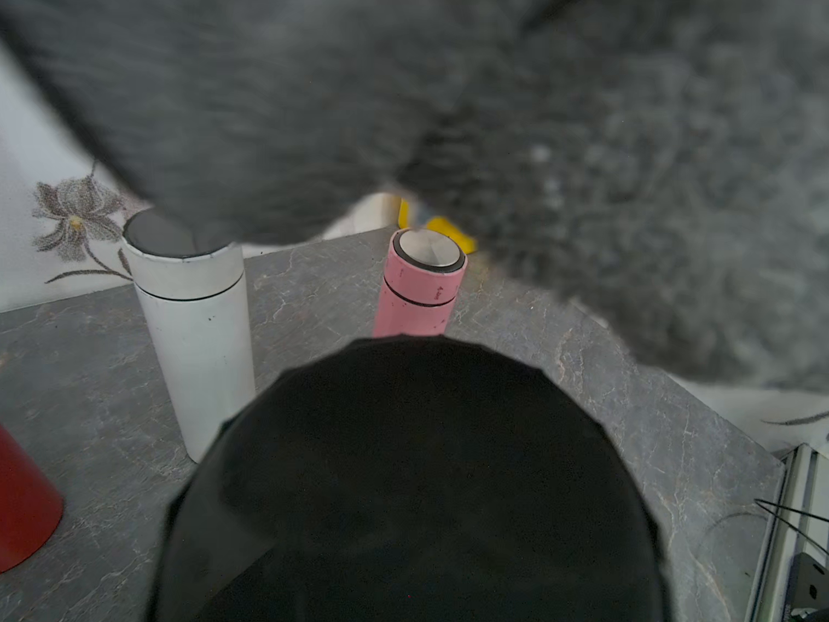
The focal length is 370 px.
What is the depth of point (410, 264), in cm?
26.3
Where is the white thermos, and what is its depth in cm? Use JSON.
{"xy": [196, 340], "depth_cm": 24.1}
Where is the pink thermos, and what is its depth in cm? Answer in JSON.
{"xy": [418, 294], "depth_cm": 26.5}
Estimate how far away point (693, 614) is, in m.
0.354
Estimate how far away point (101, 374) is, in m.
0.383
